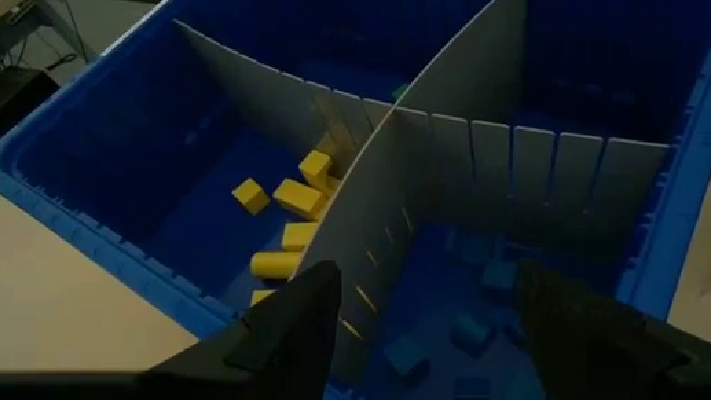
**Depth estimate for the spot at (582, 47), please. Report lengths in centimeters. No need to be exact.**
I'd estimate 43 cm.

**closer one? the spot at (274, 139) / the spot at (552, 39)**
The spot at (552, 39) is nearer the lens.

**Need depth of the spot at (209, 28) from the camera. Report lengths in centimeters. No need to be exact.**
Maybe 57 cm.

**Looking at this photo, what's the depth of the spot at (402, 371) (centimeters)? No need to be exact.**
Roughly 40 cm.

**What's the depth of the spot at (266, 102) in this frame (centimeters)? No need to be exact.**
Around 53 cm.

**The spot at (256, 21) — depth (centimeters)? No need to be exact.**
62 cm.

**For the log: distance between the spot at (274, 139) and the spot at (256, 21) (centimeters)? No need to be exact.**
They're about 16 cm apart.

